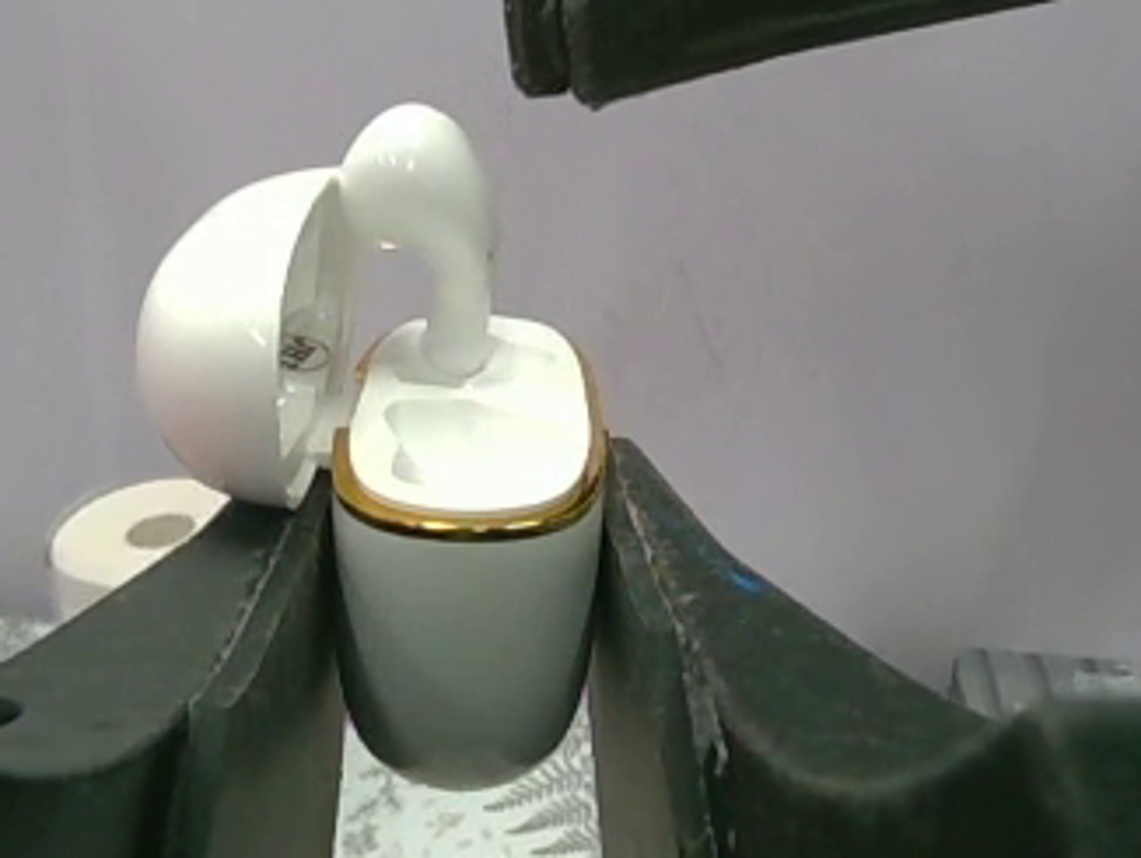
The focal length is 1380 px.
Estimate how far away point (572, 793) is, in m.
0.679
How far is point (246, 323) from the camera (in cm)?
10.2
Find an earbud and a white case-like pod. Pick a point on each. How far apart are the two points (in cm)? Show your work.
Earbud: pixel (414, 183), depth ≈ 12.6 cm
White case-like pod: pixel (467, 474), depth ≈ 10.8 cm
Gap across the image ≈ 2.5 cm
Depth gap = 12.6 − 10.8 = 1.8 cm
Distance = √(gap across the image² + depth gap²) = √(2.5² + 1.8²) = 3.1 cm
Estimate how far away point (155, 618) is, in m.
0.091
